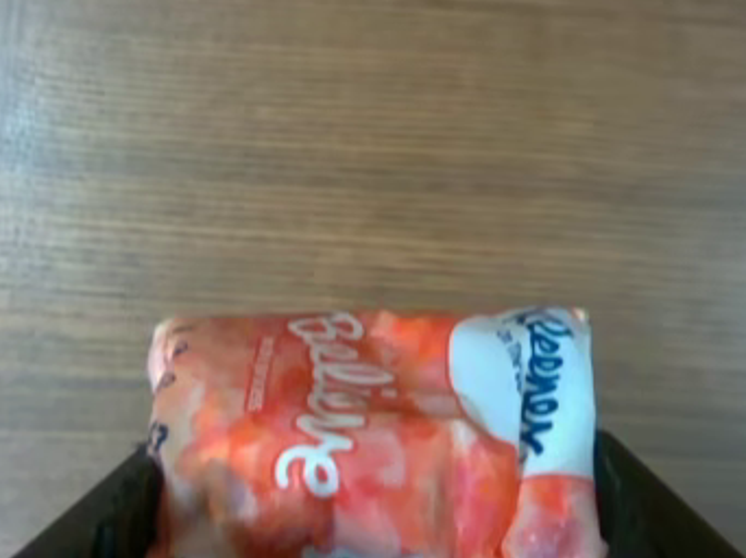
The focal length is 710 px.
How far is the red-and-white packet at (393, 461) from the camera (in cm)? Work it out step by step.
Physical size: about 4.8 cm
Edge pixels: (162, 461), (592, 461)
Size in the image = 592 - 162 = 430 px
Depth = focal length * physical size / size in the image = 710 * 4.8 / 430 = 7.9 cm
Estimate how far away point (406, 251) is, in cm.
18.9
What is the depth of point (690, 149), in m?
0.193
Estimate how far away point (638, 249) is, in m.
0.193
